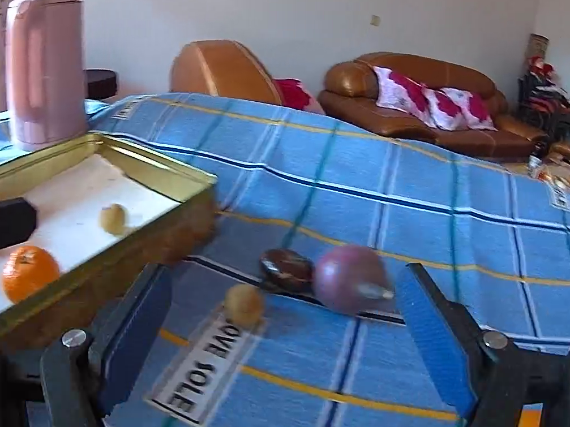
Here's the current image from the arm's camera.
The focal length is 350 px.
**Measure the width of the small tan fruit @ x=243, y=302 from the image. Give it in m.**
0.027

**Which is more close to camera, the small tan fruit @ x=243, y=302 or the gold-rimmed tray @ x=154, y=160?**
small tan fruit

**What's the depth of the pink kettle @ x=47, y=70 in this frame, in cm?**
38.3

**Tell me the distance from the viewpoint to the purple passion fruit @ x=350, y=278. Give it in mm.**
214

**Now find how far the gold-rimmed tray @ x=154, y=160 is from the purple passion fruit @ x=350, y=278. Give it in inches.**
8.8

